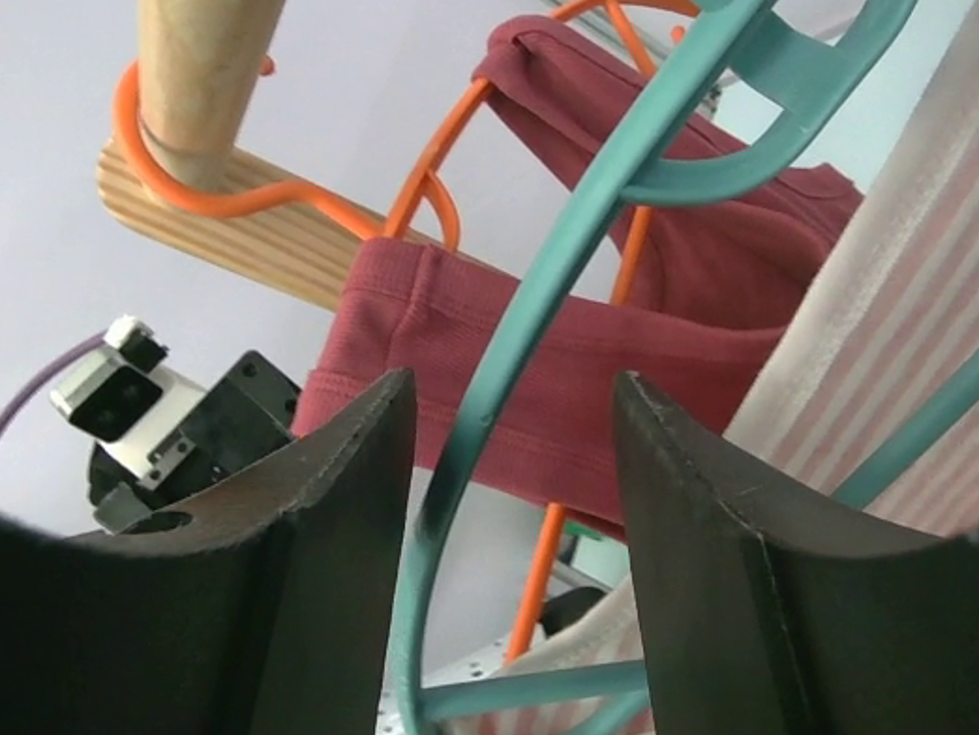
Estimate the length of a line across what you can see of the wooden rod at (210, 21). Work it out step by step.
Actual size ≈ 2.9 cm
Edge pixels: (139, 21), (276, 21)
Size in pixels = 276 − 139 = 137 px
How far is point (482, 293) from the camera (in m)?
0.246
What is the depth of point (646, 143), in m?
0.109
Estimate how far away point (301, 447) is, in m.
0.103
